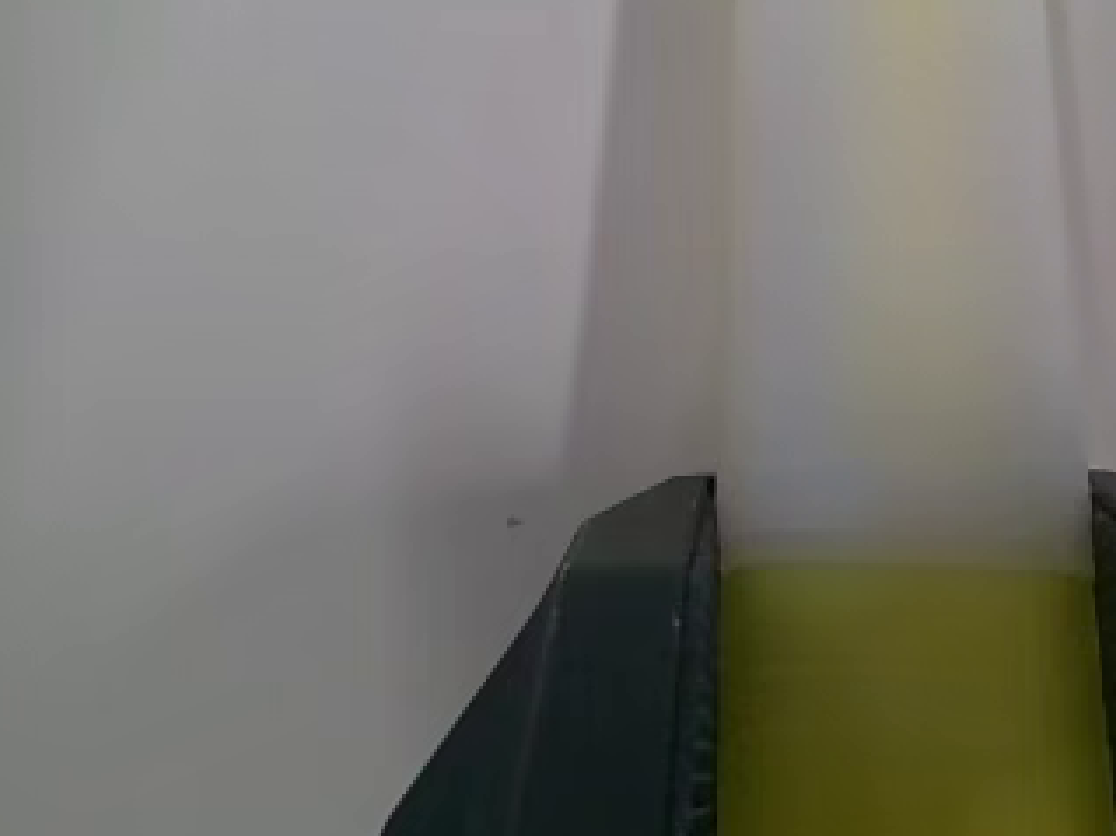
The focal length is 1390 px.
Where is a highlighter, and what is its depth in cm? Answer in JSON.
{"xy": [879, 264], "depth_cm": 9.7}
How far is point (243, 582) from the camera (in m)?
0.10
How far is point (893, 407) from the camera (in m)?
0.09
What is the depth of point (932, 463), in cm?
9.0
